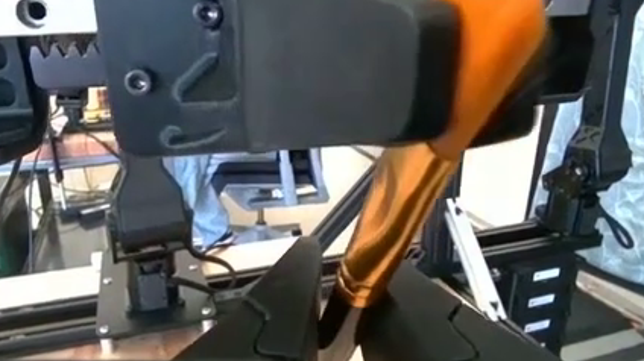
Now determine: point (277,56) or point (158,122), which is farther from the camera? Reply in plain English. -> Point (158,122) sits farther back.
Find the distance between the brush @ (359,279) and the camera. Reply in plain English. -> Approximately 8.2 centimetres.
Is the distance from the camera to point (123,243) smaller than the distance from the camera to point (151,35)? -> Nope
